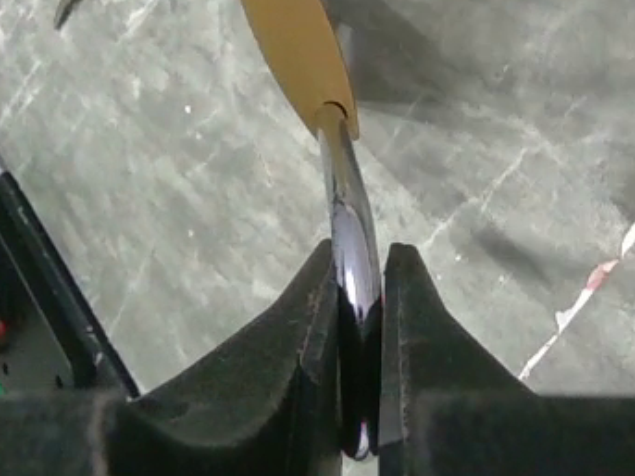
**how far away is the spot at pixel column 493, row 262 from the camera in this shot
A: 0.29 m
B: 0.09 m
C: 0.20 m
D: 0.14 m**
C

**From this vantage point, how far off is the spot at pixel column 408, row 239?
A: 0.05 m
B: 0.45 m
C: 0.22 m
D: 0.11 m**
C

**Which is farther away in this picture, the spot at pixel column 521, row 4 or the spot at pixel column 206, row 269?
A: the spot at pixel column 521, row 4
B: the spot at pixel column 206, row 269**
B

**i need the depth for the spot at pixel column 2, row 189
A: 0.41 m
B: 0.22 m
C: 0.75 m
D: 1.37 m**
A

**How far is the spot at pixel column 482, row 336 from me, looking through this camera?
A: 0.21 m
B: 0.35 m**
A

**How far away from the viewer does the spot at pixel column 87, row 282 sit?
A: 0.19 m
B: 0.36 m**
B

